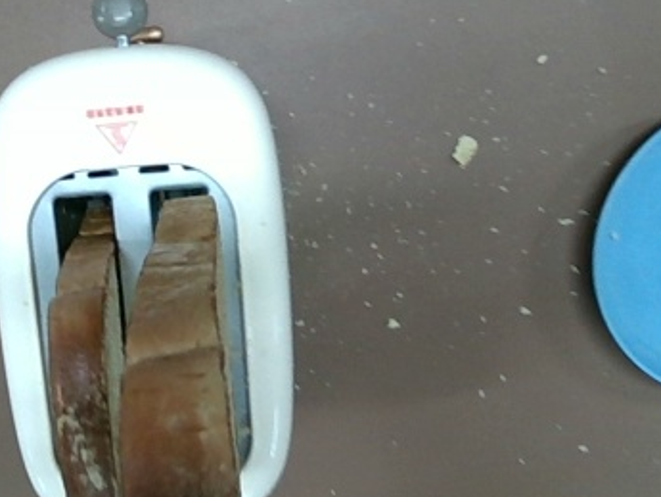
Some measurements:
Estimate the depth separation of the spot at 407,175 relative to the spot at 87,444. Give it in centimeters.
24.7 cm

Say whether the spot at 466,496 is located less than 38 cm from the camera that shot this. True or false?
False

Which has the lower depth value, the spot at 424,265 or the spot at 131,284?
The spot at 131,284

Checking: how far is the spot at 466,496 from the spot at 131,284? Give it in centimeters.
32.9 cm

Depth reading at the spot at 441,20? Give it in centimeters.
47.6 cm

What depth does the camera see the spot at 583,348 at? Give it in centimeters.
53.5 cm

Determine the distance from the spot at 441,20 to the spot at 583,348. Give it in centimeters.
24.1 cm

